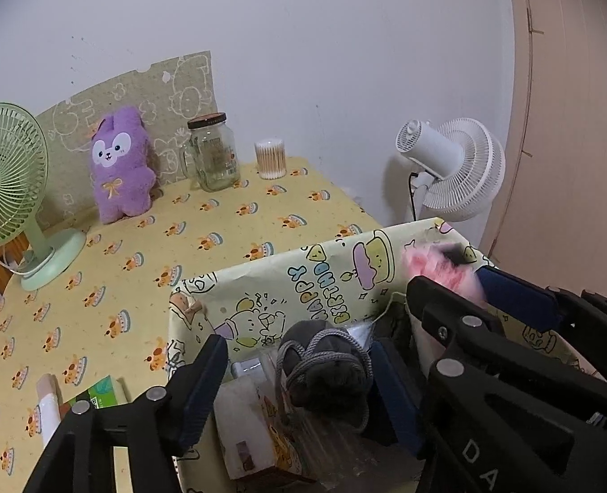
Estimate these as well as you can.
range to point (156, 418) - 58 mm
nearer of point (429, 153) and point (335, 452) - point (335, 452)
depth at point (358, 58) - 547 mm
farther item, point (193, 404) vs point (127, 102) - point (127, 102)
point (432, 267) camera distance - 130 mm
